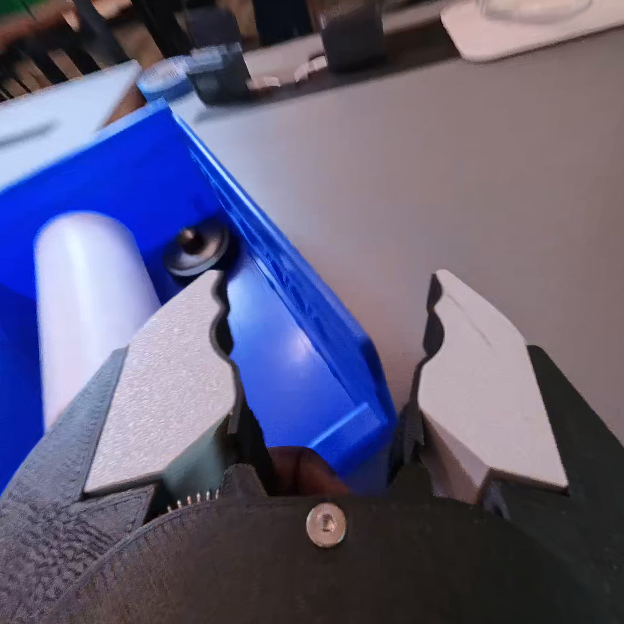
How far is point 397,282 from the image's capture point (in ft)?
0.791

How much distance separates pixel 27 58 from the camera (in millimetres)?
1593

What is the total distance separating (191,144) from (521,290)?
0.838 ft

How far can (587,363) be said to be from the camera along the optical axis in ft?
0.586

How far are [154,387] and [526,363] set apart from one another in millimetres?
88

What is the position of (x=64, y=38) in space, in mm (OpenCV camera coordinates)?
(-1110, -1246, 1520)

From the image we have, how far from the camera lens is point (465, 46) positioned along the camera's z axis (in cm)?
37.0

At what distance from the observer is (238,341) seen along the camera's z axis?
0.252 meters

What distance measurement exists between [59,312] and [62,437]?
0.644ft

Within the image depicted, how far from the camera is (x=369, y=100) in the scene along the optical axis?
0.374 m

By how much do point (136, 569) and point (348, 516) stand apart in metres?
0.030

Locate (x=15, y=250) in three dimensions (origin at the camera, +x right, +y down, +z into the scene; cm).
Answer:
(-24.2, -5.2, 28.9)

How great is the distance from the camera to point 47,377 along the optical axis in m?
0.215

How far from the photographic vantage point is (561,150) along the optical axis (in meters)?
0.258

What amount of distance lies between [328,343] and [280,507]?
4.81 inches

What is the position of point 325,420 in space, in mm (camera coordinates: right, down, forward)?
(10, 65, 204)

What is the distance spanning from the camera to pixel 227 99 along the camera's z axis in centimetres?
46.2

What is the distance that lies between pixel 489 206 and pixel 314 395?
0.647 ft
